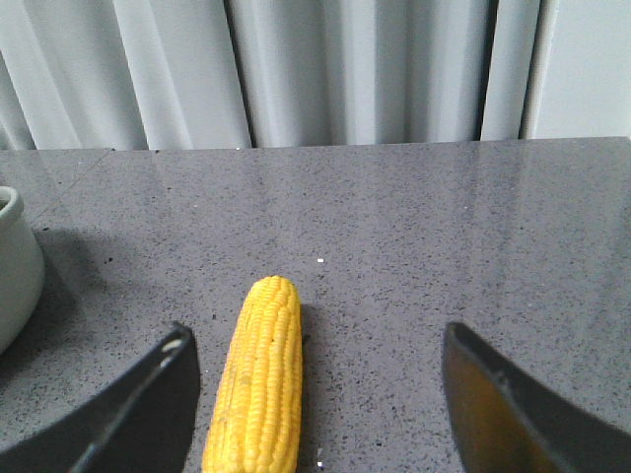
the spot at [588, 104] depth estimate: 59.3 cm
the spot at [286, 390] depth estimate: 28.0 cm
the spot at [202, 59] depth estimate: 60.5 cm
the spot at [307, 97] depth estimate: 64.9 cm
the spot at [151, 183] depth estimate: 60.1 cm
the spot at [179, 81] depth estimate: 62.2 cm
